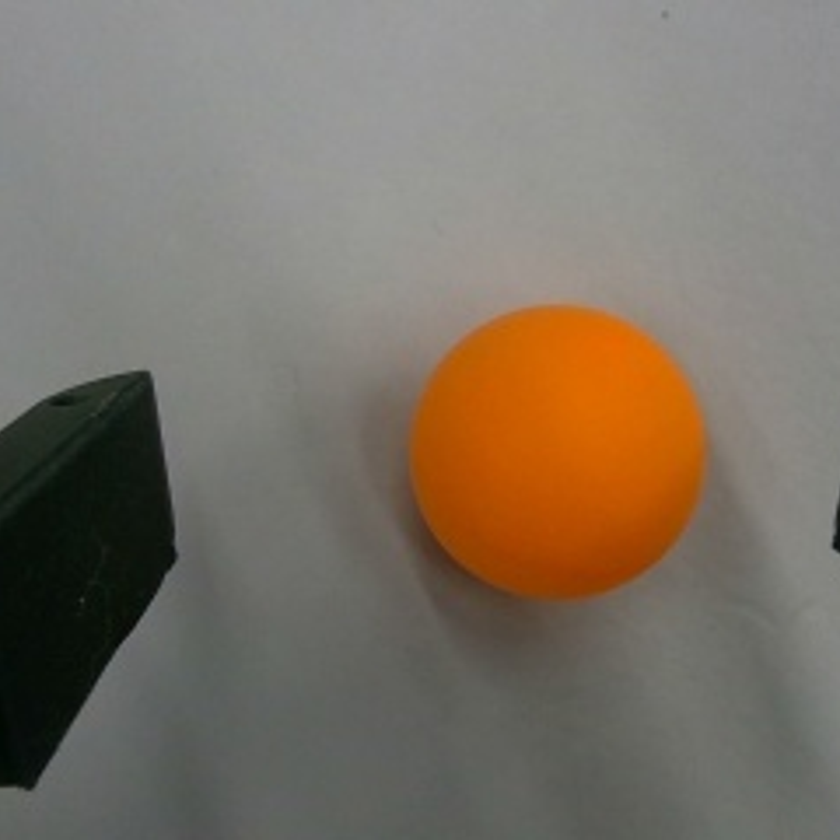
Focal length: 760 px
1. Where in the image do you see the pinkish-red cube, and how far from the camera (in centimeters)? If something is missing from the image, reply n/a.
n/a
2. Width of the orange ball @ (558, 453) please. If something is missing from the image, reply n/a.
3.8 centimetres
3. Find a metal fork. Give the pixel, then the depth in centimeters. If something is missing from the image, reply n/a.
n/a
